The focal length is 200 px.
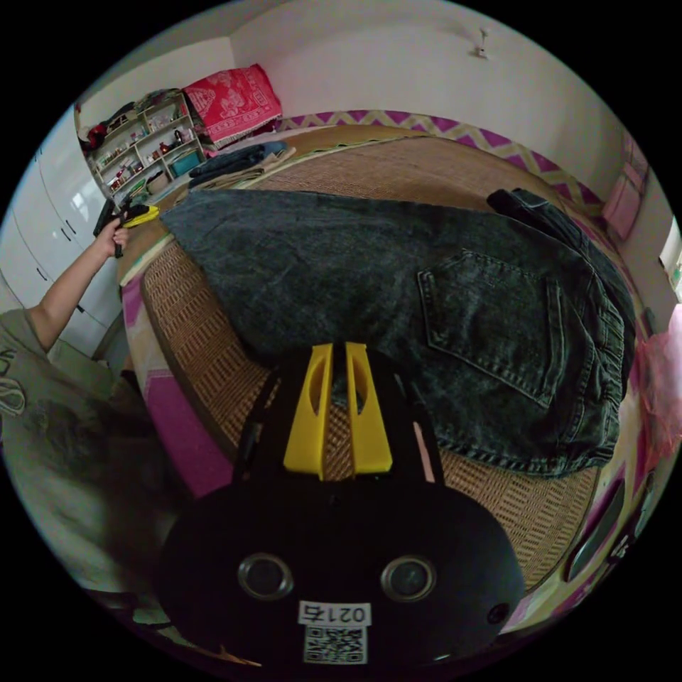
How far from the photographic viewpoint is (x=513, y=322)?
0.209 metres

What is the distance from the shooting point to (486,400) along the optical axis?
0.194 meters

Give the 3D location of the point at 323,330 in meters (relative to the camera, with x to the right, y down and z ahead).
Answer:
(-0.023, -0.020, 0.250)

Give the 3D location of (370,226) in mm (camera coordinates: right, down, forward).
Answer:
(52, -218, 325)

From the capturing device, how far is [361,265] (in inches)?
11.36

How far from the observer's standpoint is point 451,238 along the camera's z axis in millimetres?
291

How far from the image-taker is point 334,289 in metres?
0.272

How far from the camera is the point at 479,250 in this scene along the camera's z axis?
10.61 inches

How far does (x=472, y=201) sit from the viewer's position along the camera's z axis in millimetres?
372

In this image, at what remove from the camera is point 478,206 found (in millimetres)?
359

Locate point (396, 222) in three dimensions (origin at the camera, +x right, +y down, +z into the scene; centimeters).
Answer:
(10.2, -23.3, 32.5)

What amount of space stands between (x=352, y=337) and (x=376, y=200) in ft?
1.024

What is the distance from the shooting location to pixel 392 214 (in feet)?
1.089
